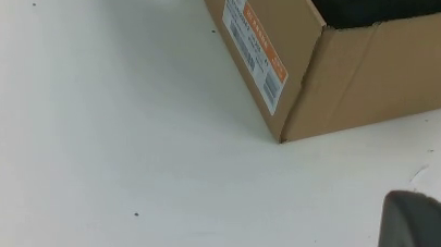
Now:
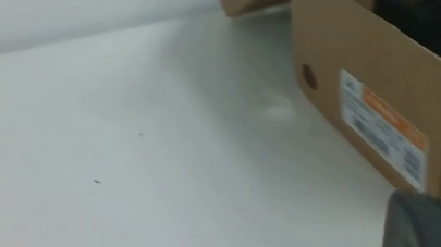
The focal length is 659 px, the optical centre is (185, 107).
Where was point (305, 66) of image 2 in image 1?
out of view
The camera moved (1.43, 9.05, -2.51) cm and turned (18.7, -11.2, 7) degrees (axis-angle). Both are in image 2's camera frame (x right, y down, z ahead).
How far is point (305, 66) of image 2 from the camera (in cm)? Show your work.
Same point in image 1: out of view, so can't triangulate
Depth ≈ 60.4 cm
